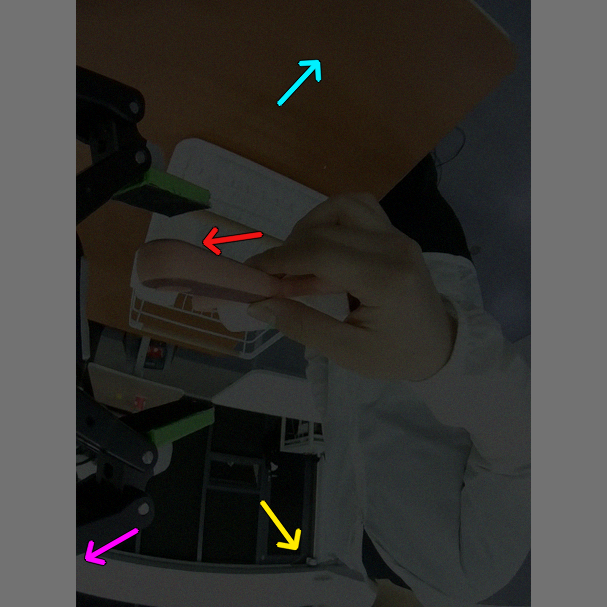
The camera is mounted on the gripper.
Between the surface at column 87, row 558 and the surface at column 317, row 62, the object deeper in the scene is the surface at column 87, row 558.
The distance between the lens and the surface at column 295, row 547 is 4.20 meters.
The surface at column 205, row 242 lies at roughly 0.65 meters from the camera.
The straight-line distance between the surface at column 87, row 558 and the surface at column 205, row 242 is 4.63 meters.
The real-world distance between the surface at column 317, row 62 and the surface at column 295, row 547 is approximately 5.50 meters.
